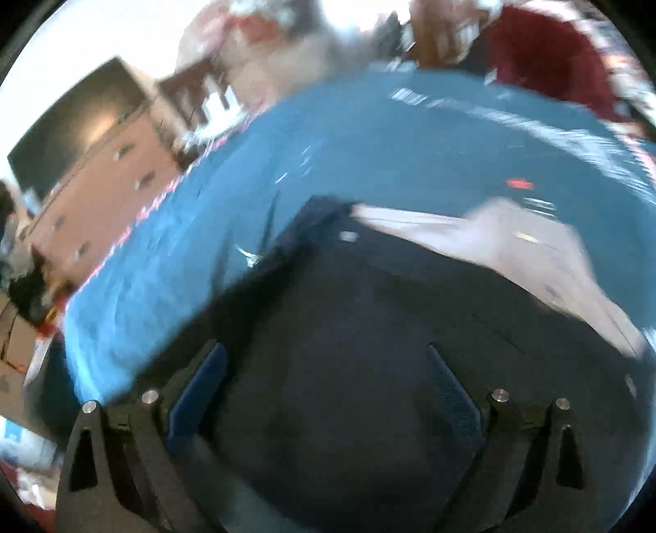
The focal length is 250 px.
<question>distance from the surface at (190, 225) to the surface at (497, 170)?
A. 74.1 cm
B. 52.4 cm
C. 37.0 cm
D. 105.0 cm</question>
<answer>B. 52.4 cm</answer>
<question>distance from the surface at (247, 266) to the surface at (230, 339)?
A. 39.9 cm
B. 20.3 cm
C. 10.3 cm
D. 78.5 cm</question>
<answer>C. 10.3 cm</answer>
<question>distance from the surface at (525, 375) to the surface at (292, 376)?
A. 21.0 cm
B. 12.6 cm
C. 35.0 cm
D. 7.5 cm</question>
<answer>A. 21.0 cm</answer>
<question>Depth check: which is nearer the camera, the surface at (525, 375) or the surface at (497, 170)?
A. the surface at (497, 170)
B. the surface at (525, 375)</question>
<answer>B. the surface at (525, 375)</answer>
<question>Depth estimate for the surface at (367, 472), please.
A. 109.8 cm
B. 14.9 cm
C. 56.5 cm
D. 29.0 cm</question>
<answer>B. 14.9 cm</answer>
